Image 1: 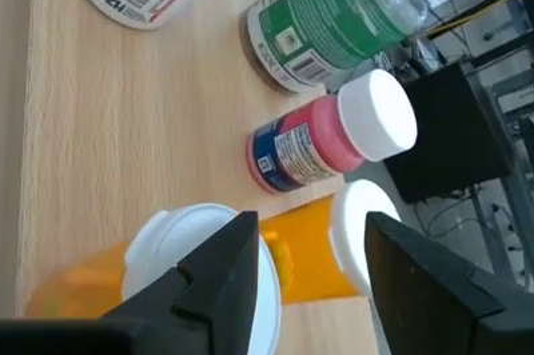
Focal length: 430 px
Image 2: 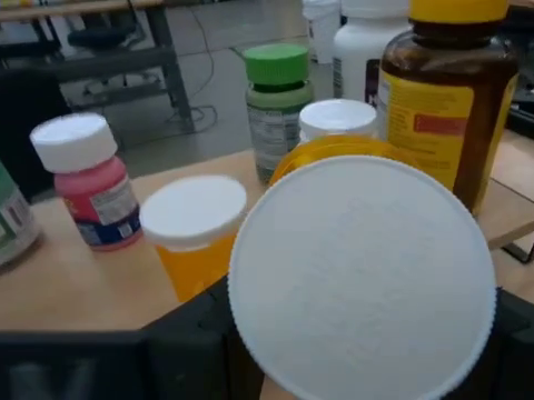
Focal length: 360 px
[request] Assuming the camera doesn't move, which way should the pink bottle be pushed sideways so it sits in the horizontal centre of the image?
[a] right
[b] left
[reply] [a] right
